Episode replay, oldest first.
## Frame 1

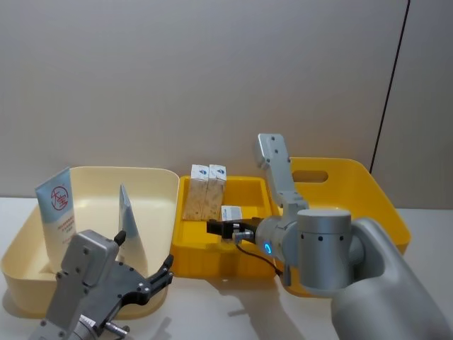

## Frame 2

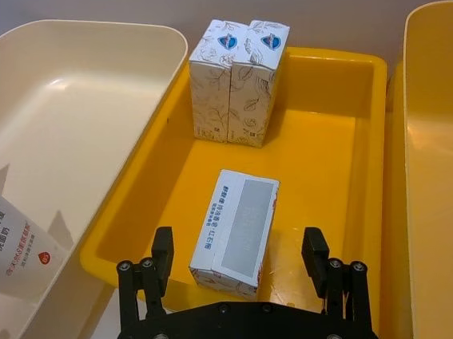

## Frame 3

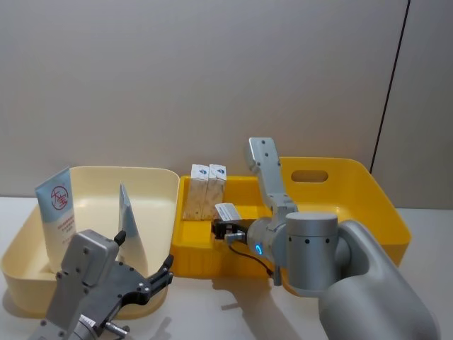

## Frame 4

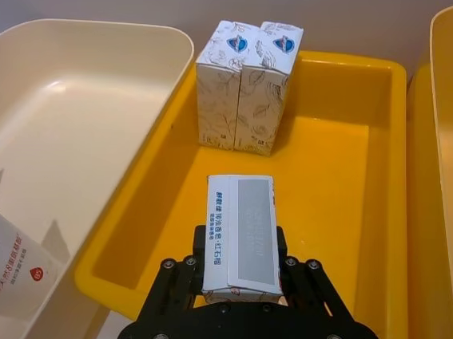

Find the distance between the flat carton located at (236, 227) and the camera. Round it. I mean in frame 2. The camera is 16 cm from the flat carton located at (236, 227).
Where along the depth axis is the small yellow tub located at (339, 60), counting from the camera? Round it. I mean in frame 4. Estimated at 27 cm.
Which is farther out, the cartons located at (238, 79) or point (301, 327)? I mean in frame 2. The cartons located at (238, 79) is deeper.
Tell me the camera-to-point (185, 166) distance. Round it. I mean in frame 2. About 32 cm.
